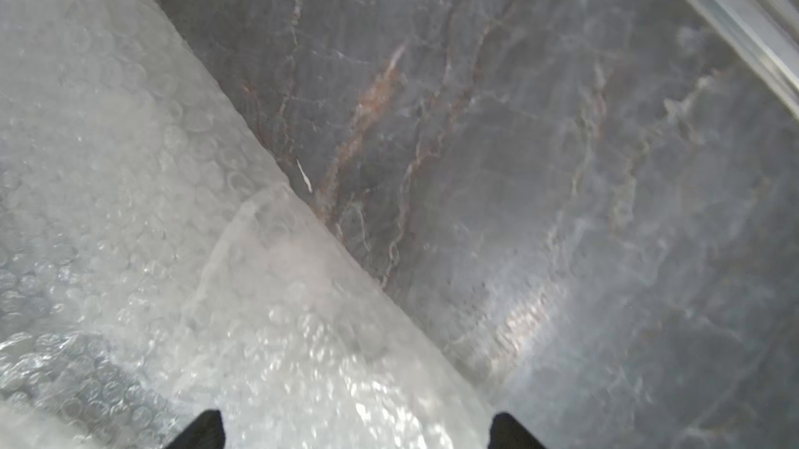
Q1. Work out how much the end effector should move sideways and vertically to point at the bubble wrap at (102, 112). Give it in centimeters.
A1. Adjust 13.1 cm left and 7.1 cm up.

